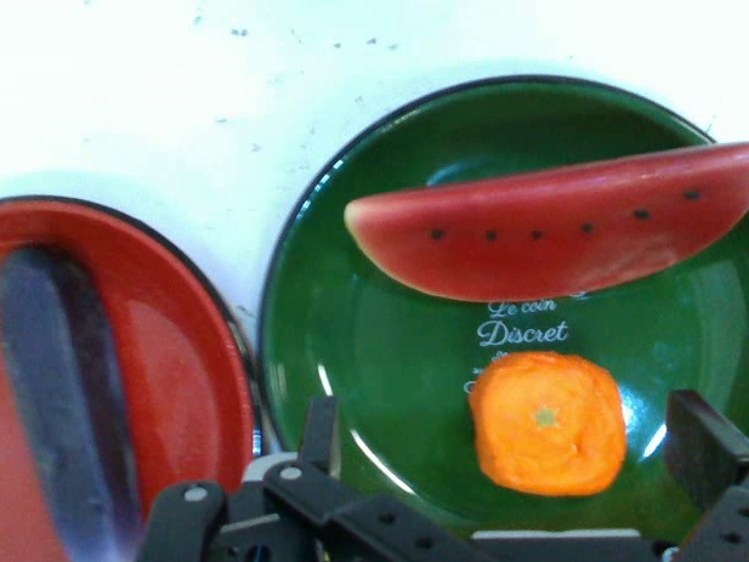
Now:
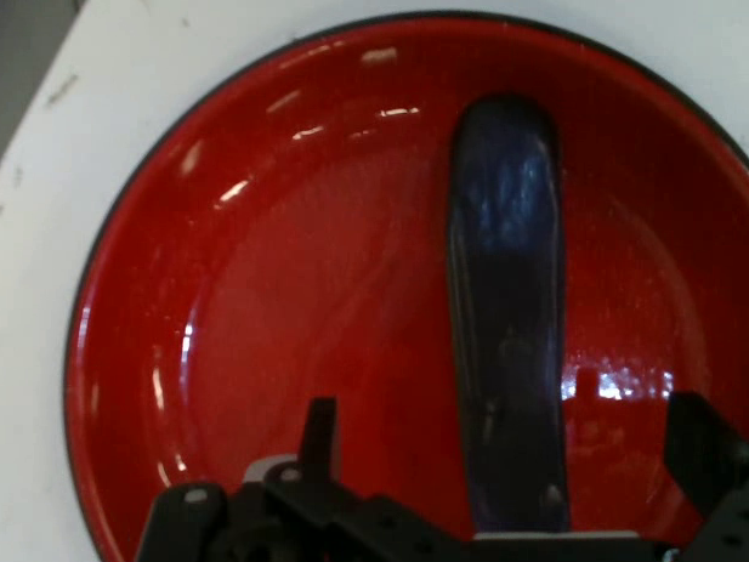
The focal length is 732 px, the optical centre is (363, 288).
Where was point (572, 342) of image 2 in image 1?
[133, 401]
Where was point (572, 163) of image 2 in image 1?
[103, 281]
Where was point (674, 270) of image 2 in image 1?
[181, 330]
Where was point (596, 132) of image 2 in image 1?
[104, 258]
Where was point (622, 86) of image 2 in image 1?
[95, 227]
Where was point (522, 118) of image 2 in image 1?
[36, 265]
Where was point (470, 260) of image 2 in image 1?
[16, 368]
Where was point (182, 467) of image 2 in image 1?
out of view
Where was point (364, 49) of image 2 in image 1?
out of view
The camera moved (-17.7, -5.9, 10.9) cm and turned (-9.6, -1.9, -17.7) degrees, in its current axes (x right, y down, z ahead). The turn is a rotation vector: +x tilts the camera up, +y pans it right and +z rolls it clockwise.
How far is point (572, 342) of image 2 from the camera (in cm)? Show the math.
Match in image 1: (133, 401)
Lens distortion: small
Corrected for the turn = (133, 401) rotated by (9.6, 1.9, 17.7) degrees = (156, 209)
Disparity in x = 156 − 572 = -416 px
Pixels from centre = 156 − 363 = -207 px
Depth = (focal length × move right − pixels from centre × move ahead) ÷ disparity = (732 × (-17.7) − (-207) × 10.9) ÷ (-416) = (-12956.4 − (-2256.3)) ÷ (-416) = -10700.1 ÷ (-416) = 25.7 cm
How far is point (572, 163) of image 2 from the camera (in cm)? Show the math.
Match in image 1: (103, 281)
Lens distortion: small
Corrected for the turn = (103, 281) rotated by (9.6, 1.9, 17.7) degrees = (157, 83)
Disparity in x = 157 − 572 = -415 px
Pixels from centre = 157 − 363 = -206 px
Depth = (focal length × move right − pixels from centre × move ahead) ÷ disparity = (732 × (-17.7) − (-206) × 10.9) ÷ (-415) = (-12956.4 − (-2245.4)) ÷ (-415) = -10711 ÷ (-415) = 25.8 cm
